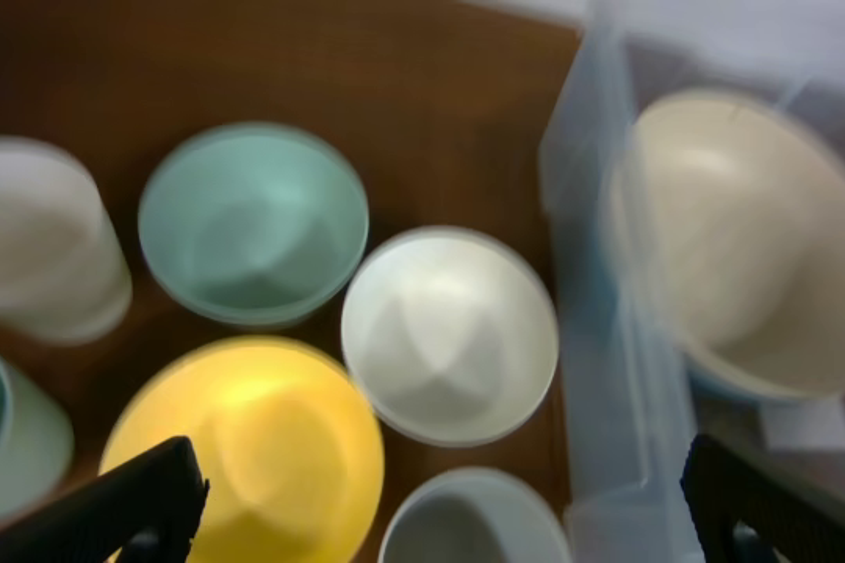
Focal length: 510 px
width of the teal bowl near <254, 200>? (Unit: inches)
Roughly 4.8 inches.

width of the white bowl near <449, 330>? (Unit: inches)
Roughly 4.8 inches.

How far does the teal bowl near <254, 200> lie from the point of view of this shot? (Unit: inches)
Roughly 13.1 inches.

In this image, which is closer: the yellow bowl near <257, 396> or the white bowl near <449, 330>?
The yellow bowl.

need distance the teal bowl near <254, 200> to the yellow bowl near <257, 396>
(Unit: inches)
Roughly 5.1 inches.

